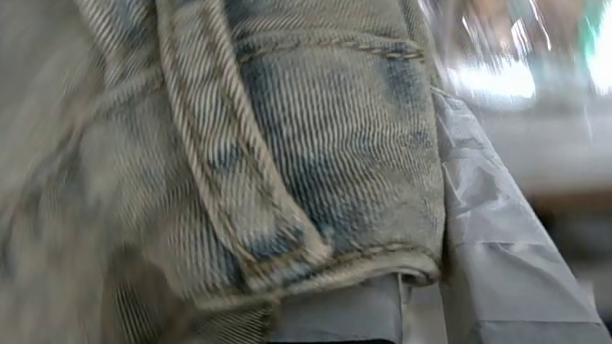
1. What is the distance between the camera and the spot at pixel <517, 78>? A rough figure will do.
Measured from the camera, the spot at pixel <517, 78> is 69 cm away.
2. depth from camera for the spot at pixel <534, 87>
A rough figure will do.
The spot at pixel <534, 87> appears at a camera distance of 71 cm.
3. depth from camera for the spot at pixel <580, 119>
A rough figure will do.
The distance from the camera to the spot at pixel <580, 119> comes out to 75 cm.
